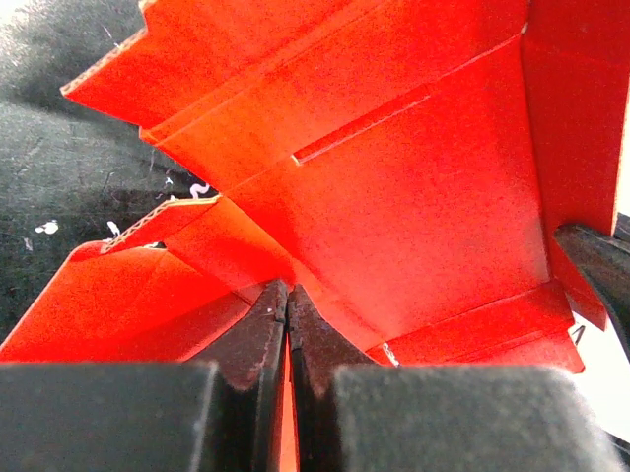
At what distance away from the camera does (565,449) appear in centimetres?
3.1

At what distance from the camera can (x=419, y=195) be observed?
0.419ft

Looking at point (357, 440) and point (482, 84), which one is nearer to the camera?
point (357, 440)

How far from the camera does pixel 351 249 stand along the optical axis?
14.3 cm

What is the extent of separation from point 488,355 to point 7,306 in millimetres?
184

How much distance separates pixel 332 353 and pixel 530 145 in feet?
0.263

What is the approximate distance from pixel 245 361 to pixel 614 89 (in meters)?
0.087

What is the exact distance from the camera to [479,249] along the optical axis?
15.5 centimetres

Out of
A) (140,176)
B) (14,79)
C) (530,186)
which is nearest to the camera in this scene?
(14,79)

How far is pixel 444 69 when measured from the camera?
9.5 cm

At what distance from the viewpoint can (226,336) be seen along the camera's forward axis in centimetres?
9.4

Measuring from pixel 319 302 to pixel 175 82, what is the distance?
0.338 feet

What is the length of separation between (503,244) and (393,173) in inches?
2.43

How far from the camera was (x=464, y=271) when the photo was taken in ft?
0.545

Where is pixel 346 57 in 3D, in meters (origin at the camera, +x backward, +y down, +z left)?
(-0.089, -0.037, -0.006)

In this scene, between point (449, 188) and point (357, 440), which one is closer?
point (357, 440)

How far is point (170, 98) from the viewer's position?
3.41 inches

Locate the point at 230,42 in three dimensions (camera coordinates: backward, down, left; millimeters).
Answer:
(-80, -37, 16)

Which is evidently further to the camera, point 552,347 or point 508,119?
point 552,347

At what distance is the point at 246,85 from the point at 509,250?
117mm

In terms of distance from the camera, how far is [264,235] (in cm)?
13.0

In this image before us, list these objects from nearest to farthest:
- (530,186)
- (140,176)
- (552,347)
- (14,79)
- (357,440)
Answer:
(357,440) < (14,79) < (140,176) < (530,186) < (552,347)

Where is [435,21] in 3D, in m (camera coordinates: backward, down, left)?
(-0.086, -0.043, -0.024)
